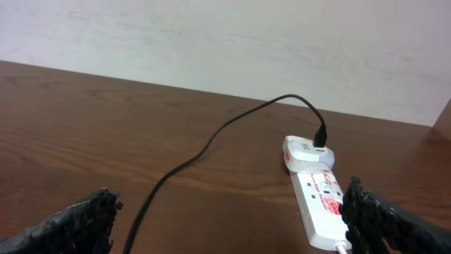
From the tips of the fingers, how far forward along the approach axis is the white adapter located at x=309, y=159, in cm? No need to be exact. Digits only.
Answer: 21
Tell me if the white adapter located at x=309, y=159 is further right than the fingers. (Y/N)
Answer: Y.
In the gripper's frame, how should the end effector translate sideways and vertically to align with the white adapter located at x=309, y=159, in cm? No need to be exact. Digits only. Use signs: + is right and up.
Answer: (12, -11)
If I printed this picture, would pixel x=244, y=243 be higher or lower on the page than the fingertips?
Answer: Lower.
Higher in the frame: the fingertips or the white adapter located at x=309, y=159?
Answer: The white adapter located at x=309, y=159.
